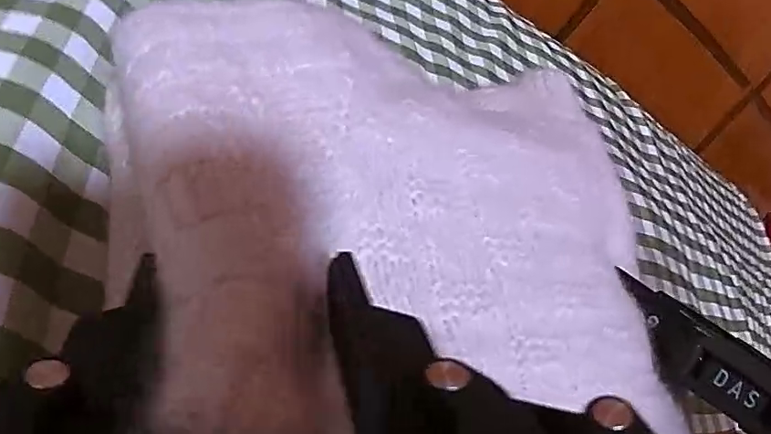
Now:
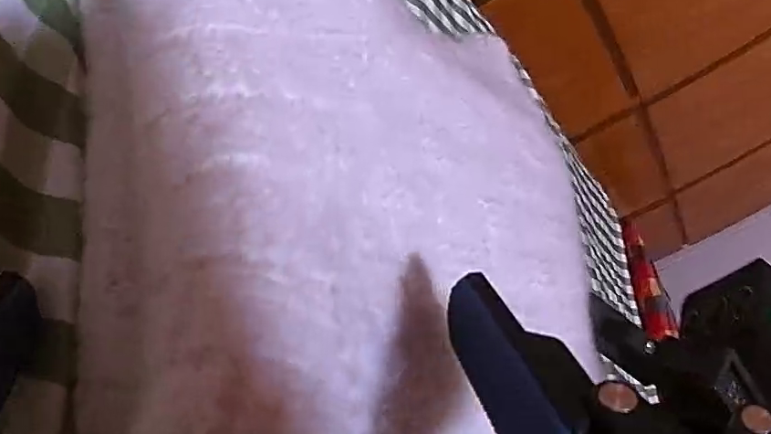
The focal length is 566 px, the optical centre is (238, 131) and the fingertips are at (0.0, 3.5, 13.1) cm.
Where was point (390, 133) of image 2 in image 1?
[373, 192]
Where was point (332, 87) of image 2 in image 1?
[309, 157]
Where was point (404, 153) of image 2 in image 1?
[388, 207]
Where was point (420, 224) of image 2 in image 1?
[402, 269]
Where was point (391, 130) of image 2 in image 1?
[374, 188]
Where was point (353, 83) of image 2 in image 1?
[331, 152]
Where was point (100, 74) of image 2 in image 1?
[118, 171]
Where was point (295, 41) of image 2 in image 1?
[274, 122]
